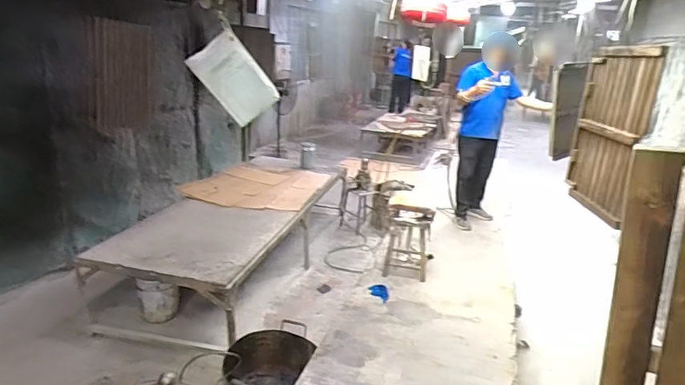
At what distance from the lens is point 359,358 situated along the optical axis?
2518mm

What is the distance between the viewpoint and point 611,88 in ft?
7.597

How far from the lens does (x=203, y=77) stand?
1.073 m

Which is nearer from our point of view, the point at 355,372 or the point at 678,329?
the point at 678,329

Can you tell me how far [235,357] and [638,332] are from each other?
2.429 m

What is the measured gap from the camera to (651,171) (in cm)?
63.3

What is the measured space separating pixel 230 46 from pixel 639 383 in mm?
996

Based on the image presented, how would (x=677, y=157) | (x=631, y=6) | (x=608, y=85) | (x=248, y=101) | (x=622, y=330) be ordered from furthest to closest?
(x=608, y=85), (x=631, y=6), (x=248, y=101), (x=622, y=330), (x=677, y=157)

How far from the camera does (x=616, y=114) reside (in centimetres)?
231.0

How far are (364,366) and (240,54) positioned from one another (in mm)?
1858

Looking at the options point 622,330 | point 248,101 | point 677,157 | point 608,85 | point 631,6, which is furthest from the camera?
point 608,85

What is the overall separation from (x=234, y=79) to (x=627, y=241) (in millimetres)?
835

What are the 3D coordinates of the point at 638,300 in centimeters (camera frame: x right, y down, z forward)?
(41.5, 15.1, 67.6)

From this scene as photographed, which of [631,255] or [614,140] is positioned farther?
[614,140]

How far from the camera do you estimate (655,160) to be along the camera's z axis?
0.626 metres

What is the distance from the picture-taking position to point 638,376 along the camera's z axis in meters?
0.718

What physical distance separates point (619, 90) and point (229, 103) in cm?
196.0

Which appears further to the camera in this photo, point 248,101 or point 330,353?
point 330,353

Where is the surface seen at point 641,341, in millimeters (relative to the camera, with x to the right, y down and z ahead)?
(434, 216, 700)

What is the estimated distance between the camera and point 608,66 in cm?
234.3

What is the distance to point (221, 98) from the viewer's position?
109.6 cm

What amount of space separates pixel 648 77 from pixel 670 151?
5.436ft

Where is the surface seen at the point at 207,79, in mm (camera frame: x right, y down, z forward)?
(-302, -253, 1076)
